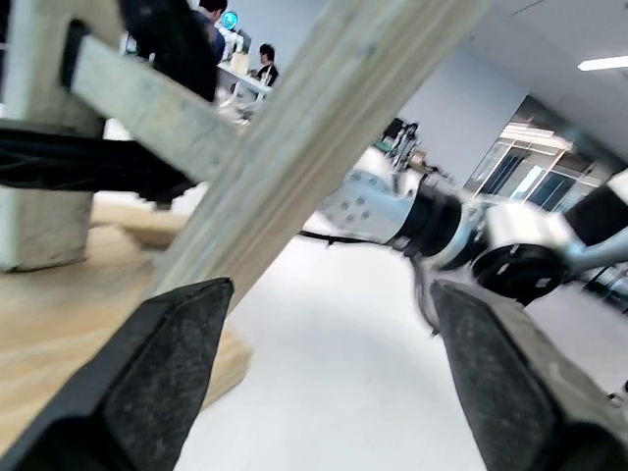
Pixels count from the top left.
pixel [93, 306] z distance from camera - 19 cm
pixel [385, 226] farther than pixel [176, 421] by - 18 cm
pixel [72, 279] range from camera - 20 cm
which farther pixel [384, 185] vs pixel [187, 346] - Pixel [384, 185]
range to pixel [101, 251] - 23 cm
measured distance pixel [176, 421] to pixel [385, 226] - 21 cm
